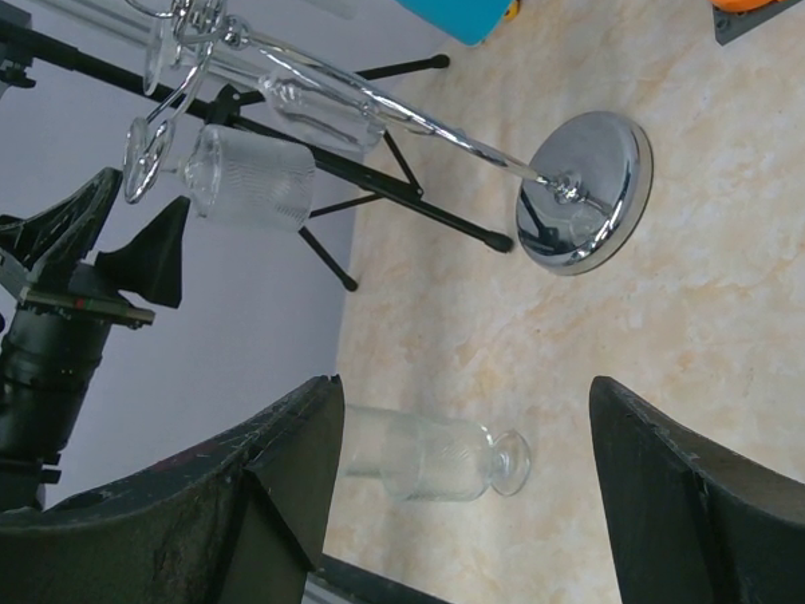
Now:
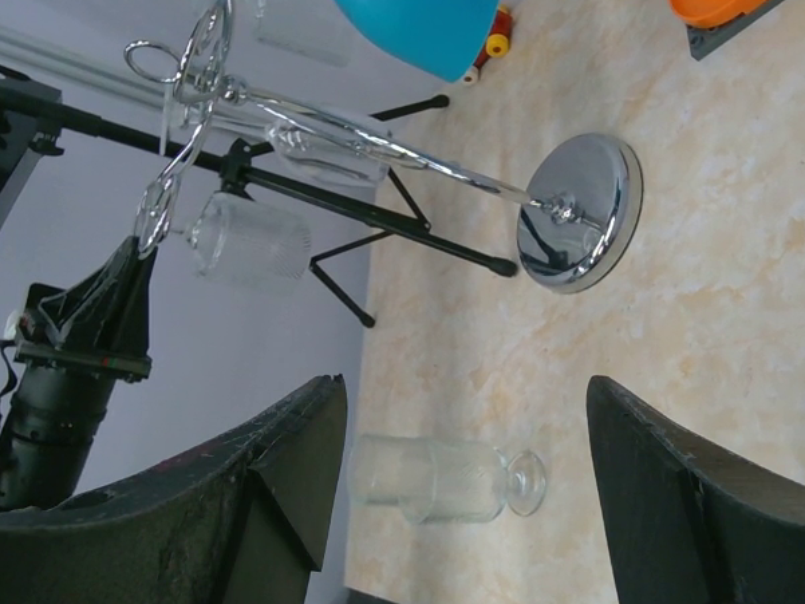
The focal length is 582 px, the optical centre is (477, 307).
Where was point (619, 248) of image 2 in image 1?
[623, 234]
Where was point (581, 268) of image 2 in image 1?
[582, 252]
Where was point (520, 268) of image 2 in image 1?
[516, 244]
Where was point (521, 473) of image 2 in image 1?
[505, 453]
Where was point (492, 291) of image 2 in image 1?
[485, 265]
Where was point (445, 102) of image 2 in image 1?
[445, 63]
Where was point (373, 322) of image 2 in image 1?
[355, 286]
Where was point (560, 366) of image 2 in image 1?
[552, 348]
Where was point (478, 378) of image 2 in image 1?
[465, 353]
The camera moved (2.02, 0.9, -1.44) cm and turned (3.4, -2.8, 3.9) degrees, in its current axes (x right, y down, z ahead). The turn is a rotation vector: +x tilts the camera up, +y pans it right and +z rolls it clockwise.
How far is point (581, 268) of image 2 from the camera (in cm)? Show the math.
In image 1: (582, 252)
Lens distortion: small
Without the rotation = (582, 252) rotated by (-3.4, 2.8, -3.9) degrees = (608, 278)
Shift in x = 608 - 581 = 27 px
Pixels from centre = 608 - 477 = 131 px
Depth = (focal length * move right - pixels from centre * move ahead) / shift = (582 * 2.02 - 131 * (-1.44)) / 27 = (1175.64 - (-188.64)) / 27 = 1364.28 / 27 = 50.5 cm
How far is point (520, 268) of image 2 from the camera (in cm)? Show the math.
In image 1: (516, 244)
Lens distortion: small
Without the rotation = (516, 244) rotated by (-3.4, 2.8, -3.9) degrees = (541, 275)
Shift in x = 541 - 520 = 21 px
Pixels from centre = 541 - 477 = 64 px
Depth = (focal length * move right - pixels from centre * move ahead) / shift = (582 * 2.02 - 64 * (-1.44)) / 21 = (1175.64 - (-92.16)) / 21 = 1267.8 / 21 = 60.4 cm
